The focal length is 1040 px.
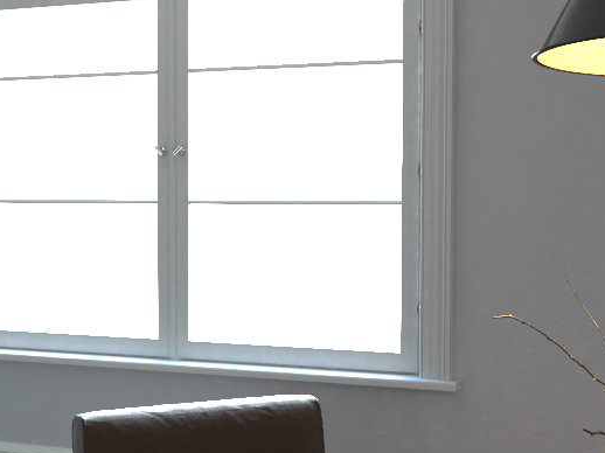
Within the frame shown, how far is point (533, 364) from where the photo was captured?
3.82 metres

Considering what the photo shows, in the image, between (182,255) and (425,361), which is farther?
(182,255)

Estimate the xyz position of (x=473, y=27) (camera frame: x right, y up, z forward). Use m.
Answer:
(0.65, 0.75, 3.90)

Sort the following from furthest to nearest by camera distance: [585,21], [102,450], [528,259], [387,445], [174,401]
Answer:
[174,401]
[387,445]
[528,259]
[102,450]
[585,21]

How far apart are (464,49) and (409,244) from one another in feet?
2.57

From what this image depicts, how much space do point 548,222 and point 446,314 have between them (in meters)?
0.52

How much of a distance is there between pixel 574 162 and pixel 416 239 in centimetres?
69

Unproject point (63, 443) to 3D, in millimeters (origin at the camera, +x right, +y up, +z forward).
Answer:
(-1065, -974, 4751)

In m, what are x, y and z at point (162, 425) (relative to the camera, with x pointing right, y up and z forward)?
(-0.43, -0.62, 3.27)

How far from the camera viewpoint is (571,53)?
1.69 meters

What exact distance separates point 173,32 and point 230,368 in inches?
57.0

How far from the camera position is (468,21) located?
391 cm

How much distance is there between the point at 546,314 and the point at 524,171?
0.54 meters

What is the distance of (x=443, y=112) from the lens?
12.9 ft

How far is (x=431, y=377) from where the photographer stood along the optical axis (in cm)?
397

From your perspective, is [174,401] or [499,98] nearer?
[499,98]

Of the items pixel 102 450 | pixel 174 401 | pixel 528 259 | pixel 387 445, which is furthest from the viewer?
pixel 174 401

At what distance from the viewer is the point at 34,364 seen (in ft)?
15.8

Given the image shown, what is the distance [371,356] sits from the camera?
414 cm

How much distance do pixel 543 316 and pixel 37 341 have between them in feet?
7.72

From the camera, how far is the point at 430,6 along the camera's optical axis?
156 inches

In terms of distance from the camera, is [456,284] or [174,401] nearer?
[456,284]

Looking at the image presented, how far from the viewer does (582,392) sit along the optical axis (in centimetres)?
374
